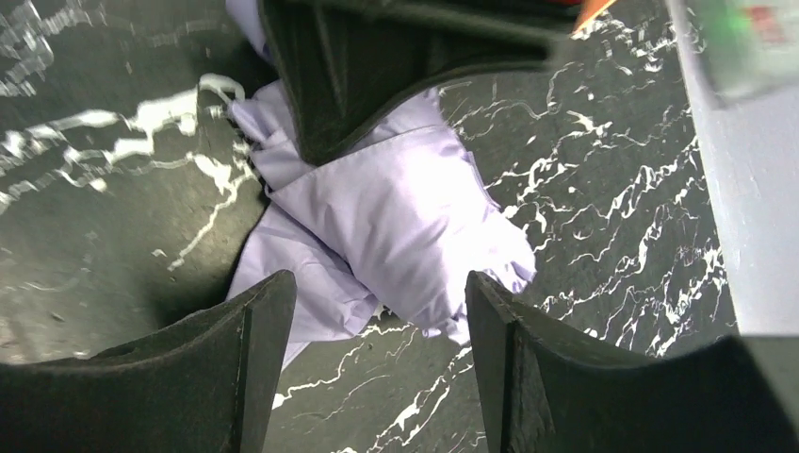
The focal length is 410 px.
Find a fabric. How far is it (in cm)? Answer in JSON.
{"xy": [381, 224], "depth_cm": 17.2}
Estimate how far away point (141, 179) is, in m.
0.172
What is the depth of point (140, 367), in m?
0.061
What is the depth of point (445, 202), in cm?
17.3
